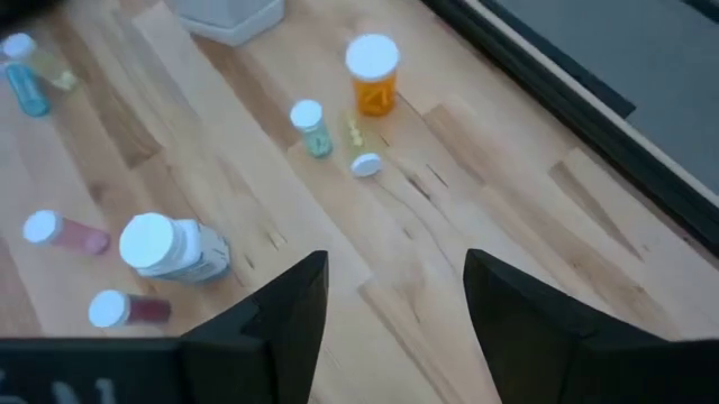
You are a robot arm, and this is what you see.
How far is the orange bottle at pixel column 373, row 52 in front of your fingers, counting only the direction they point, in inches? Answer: Around 9.3 in
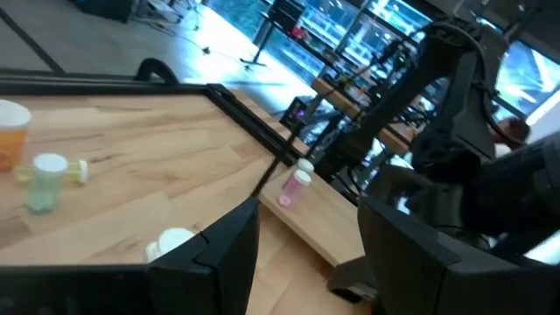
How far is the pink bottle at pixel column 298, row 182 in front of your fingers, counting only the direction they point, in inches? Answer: Around 11.6 in
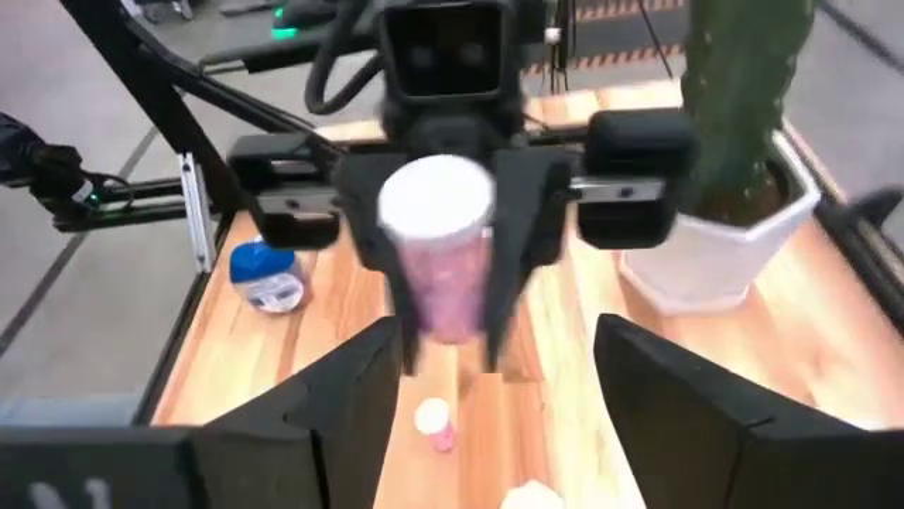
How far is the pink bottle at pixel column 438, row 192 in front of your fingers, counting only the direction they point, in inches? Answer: Around 0.7 in
